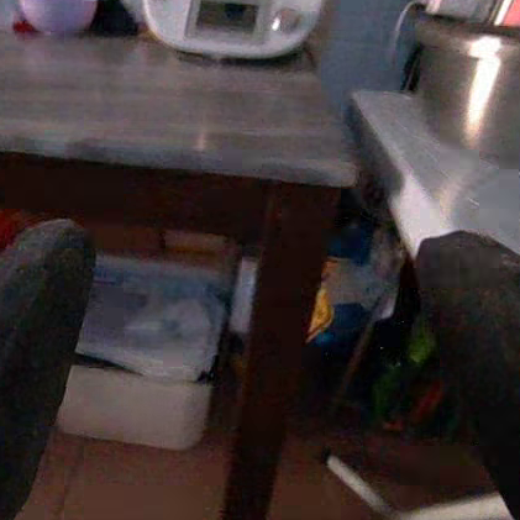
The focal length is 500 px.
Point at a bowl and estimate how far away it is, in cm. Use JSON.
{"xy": [56, 12], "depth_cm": 85.5}
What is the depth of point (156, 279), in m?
1.032
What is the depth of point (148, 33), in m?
0.955
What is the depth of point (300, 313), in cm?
52.3
